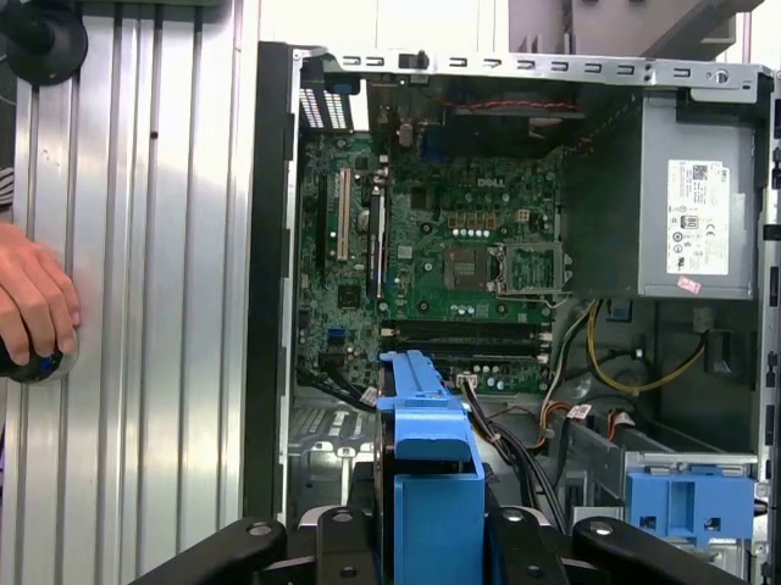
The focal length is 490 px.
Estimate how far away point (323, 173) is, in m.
0.46
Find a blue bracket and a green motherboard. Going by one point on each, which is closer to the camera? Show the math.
Blue bracket: at (698, 506), depth ~ 31.2 cm
Green motherboard: at (467, 261), depth ~ 46.3 cm
Compare the depths: 31.2 < 46.3
Closer: blue bracket
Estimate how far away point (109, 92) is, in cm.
48.2
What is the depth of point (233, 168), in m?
0.48
